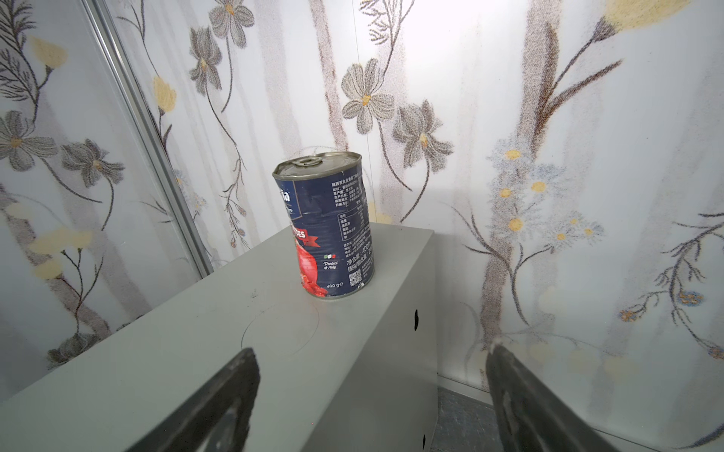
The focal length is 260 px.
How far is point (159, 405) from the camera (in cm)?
16.0
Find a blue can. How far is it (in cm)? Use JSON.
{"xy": [320, 184], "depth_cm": 18.9}
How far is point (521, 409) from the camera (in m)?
0.076
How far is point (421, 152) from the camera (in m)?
0.404
